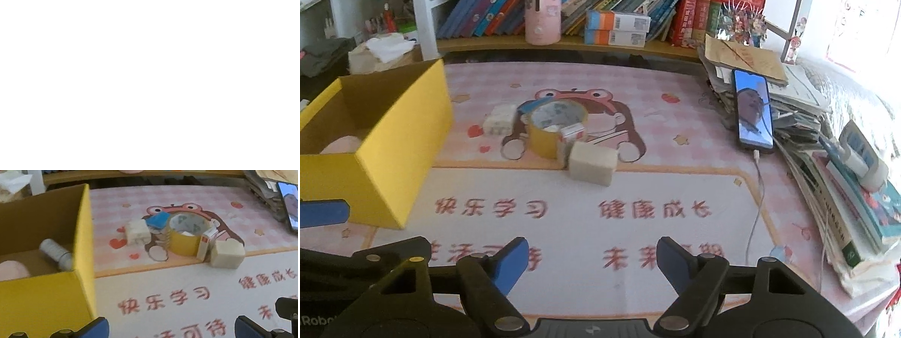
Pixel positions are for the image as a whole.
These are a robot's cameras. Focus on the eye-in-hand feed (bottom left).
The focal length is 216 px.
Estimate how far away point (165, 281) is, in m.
0.341
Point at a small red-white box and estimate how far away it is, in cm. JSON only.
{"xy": [206, 242], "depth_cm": 35.5}
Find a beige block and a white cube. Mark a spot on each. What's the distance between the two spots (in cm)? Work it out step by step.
Beige block: pixel (228, 254), depth ≈ 34.6 cm
White cube: pixel (137, 232), depth ≈ 38.6 cm
Offset across the image ≈ 16.1 cm
Depth offset = 38.6 - 34.6 = 4.0 cm
Distance = √(offset across the image² + depth offset²) = √(16.1² + 4.0²) = 16.6 cm
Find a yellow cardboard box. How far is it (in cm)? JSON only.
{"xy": [19, 296], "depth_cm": 17.0}
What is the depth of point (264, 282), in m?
0.359
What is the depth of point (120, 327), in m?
0.271
